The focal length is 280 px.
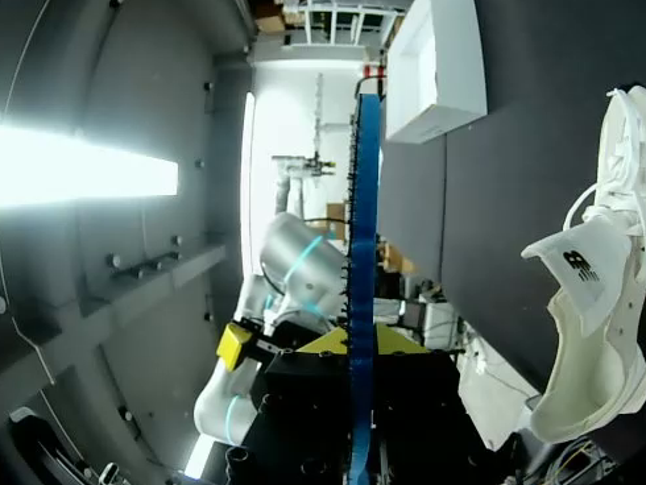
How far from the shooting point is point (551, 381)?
14.8cm

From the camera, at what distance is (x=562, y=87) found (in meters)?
0.20

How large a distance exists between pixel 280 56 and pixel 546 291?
5437mm

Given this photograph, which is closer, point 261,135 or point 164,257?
point 164,257

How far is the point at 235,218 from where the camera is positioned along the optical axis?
4.82m

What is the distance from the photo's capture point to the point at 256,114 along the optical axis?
15.213 feet

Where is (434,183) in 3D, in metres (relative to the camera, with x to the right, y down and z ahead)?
(0.276, -0.146, 0.648)

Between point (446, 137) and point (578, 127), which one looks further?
point (446, 137)

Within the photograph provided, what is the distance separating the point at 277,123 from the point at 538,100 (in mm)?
4948

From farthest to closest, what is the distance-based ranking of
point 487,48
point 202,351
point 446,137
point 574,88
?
point 202,351, point 446,137, point 487,48, point 574,88

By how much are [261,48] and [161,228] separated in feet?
12.01

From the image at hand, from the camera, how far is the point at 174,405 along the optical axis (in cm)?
312.8

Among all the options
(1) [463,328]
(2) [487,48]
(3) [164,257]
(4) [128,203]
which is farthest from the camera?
(3) [164,257]

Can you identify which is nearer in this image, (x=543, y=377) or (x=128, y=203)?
(x=543, y=377)

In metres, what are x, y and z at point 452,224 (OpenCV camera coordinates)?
(0.276, -0.036, 0.552)

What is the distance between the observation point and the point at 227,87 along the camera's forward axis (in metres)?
4.40

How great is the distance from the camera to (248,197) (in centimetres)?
481.3

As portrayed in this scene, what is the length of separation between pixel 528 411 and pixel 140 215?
376.6 cm

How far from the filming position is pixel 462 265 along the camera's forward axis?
511 mm

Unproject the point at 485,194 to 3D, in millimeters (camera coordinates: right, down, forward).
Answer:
(274, -80, 411)

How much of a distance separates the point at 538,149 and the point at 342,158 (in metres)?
4.45

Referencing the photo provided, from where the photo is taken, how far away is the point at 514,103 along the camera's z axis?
29.8 centimetres

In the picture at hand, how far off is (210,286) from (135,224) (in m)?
2.41
